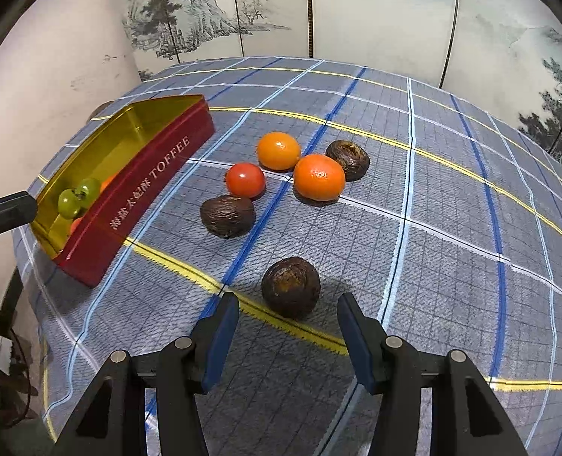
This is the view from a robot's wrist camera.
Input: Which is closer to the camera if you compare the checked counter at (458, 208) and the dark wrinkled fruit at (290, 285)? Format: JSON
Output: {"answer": "dark wrinkled fruit"}
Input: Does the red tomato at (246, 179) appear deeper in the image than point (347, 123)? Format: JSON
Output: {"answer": false}
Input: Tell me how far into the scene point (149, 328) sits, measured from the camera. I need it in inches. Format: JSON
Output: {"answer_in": 5}
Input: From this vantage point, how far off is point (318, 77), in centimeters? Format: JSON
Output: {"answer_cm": 36}
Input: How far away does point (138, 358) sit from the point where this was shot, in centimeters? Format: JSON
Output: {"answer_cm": 7}
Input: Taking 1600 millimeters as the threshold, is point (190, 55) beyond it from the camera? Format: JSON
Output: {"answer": false}
